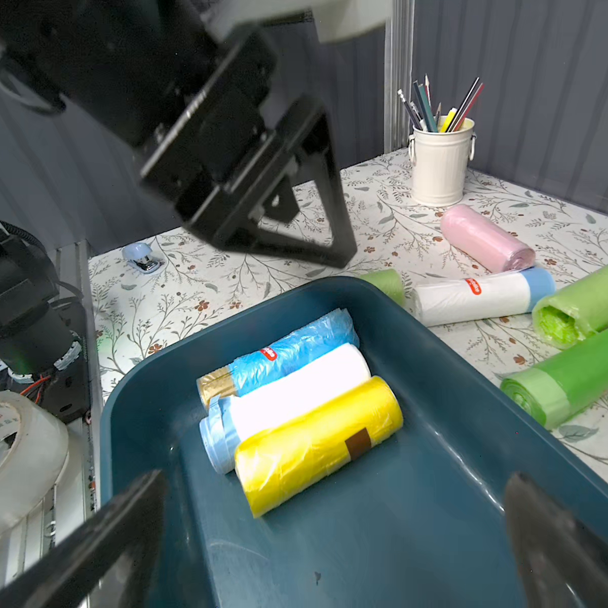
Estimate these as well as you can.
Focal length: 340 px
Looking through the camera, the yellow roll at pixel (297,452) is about 24.4 centimeters away.
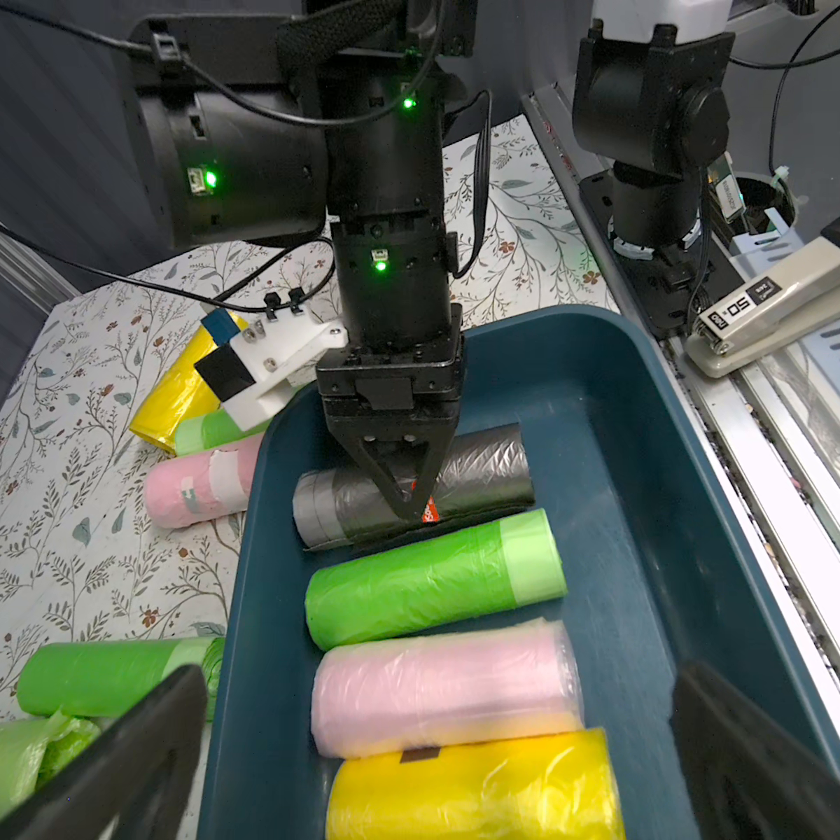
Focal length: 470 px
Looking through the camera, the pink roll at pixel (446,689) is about 21.6 centimeters away.
